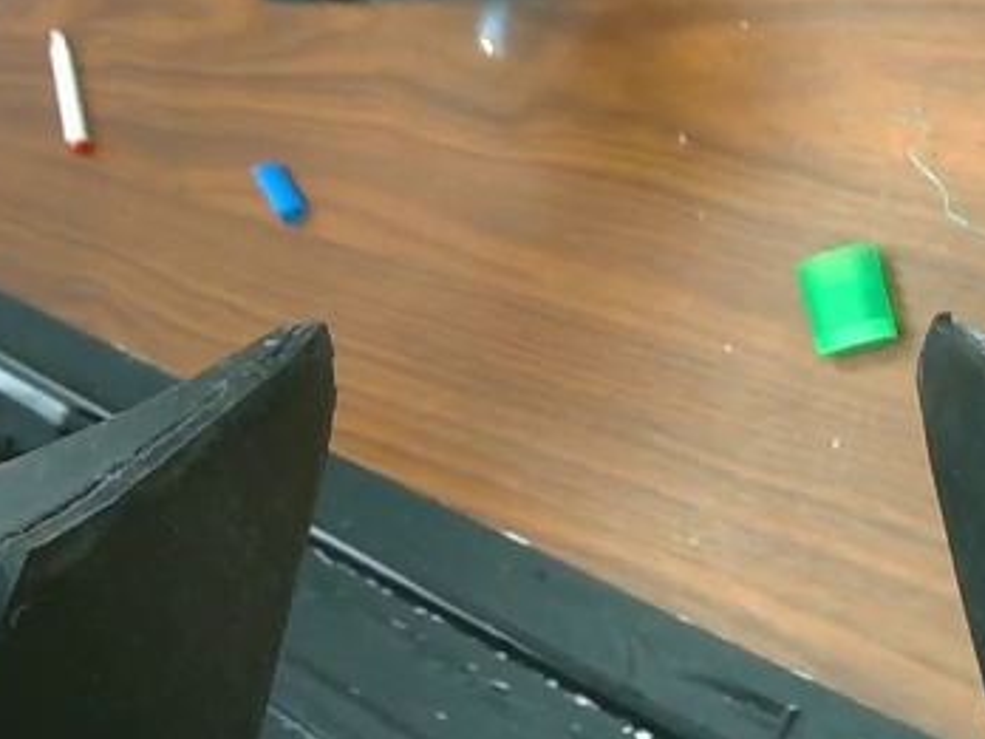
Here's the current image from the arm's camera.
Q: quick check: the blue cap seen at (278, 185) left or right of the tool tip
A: Left.
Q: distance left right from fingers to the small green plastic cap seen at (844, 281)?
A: Right 6.8 cm.
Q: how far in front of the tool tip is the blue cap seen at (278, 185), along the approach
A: 24.4 cm.
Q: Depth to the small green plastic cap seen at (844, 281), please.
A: 34.7 cm.
